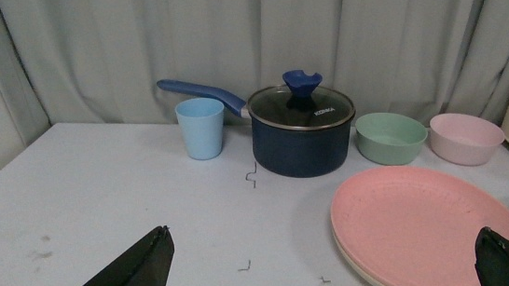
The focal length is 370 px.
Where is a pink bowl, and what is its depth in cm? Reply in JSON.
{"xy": [467, 132], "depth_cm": 67.3}
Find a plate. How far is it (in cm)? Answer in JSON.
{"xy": [407, 223], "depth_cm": 47.3}
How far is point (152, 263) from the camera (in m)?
0.087
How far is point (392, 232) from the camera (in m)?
0.457
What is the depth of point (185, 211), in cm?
49.7
